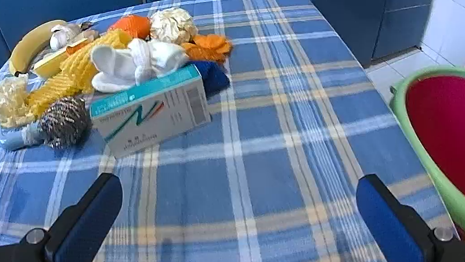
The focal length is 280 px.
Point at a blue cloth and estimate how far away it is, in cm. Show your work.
Position in the image: (214, 77)
Endpoints: (204, 60), (219, 91)
Size in pixels = √((219 - 204)² + (91 - 60)²) = 34 px
Physical size ≈ 3.2 cm
Distance = focal length × physical size / size in pixels = 280 × 3.2 / 34 = 26.4 cm
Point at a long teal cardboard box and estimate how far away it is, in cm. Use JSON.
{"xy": [136, 117], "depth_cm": 19.4}
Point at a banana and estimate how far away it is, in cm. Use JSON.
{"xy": [34, 40], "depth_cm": 35.5}
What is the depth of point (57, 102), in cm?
21.1
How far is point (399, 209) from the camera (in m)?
0.08
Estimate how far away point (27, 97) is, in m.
0.25
